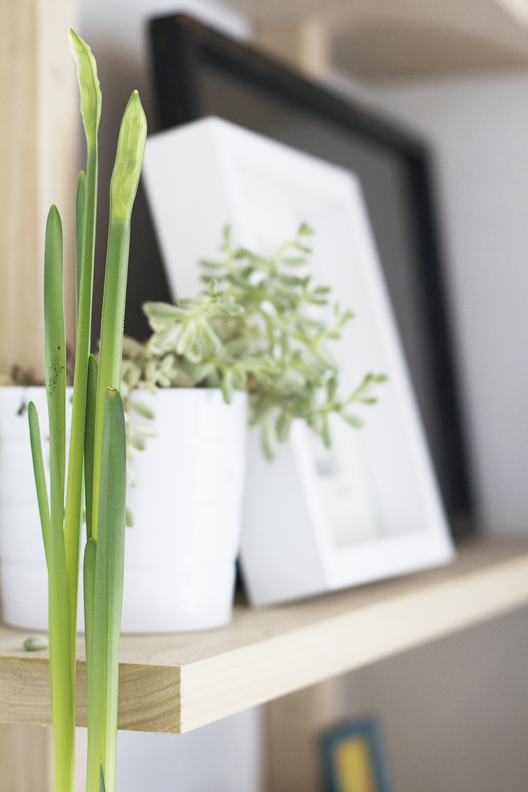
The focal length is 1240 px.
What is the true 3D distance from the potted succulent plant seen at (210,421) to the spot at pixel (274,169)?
198 millimetres

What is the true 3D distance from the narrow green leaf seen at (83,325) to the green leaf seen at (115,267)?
28 millimetres

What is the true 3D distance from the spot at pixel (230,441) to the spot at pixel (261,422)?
40 millimetres

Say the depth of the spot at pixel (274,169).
668 millimetres

